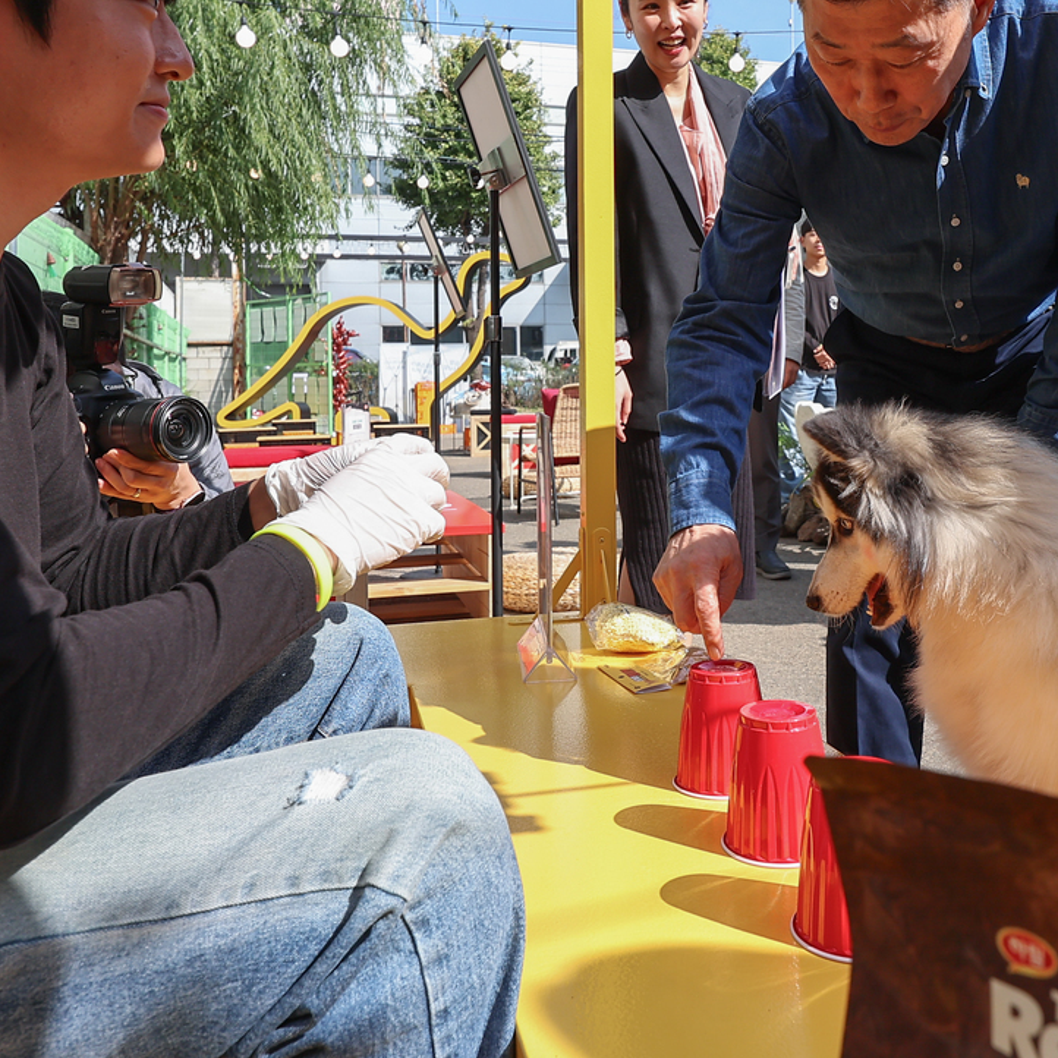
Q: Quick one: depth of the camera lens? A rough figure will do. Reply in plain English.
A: From the lens, the camera lens is about 172 centimeters away.
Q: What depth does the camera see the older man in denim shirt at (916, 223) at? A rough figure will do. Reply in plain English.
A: Looking through the camera, the older man in denim shirt at (916, 223) is about 173 centimeters away.
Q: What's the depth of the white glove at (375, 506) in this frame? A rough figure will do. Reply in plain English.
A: In camera coordinates, the white glove at (375, 506) has a depth of 123 centimeters.
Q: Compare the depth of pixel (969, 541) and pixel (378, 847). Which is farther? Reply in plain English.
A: Between pixel (378, 847) and pixel (969, 541), the one that lies farther from the camera is pixel (969, 541).
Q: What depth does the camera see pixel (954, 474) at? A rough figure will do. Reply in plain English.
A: Seen from the camera, pixel (954, 474) lies at a depth of 151 centimeters.
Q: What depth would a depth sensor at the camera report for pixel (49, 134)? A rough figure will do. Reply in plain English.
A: The estimated depth of pixel (49, 134) from the camera is 113 centimeters.
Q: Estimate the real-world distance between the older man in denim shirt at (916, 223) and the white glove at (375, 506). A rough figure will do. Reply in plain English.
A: The older man in denim shirt at (916, 223) and the white glove at (375, 506) are 87 centimeters apart.
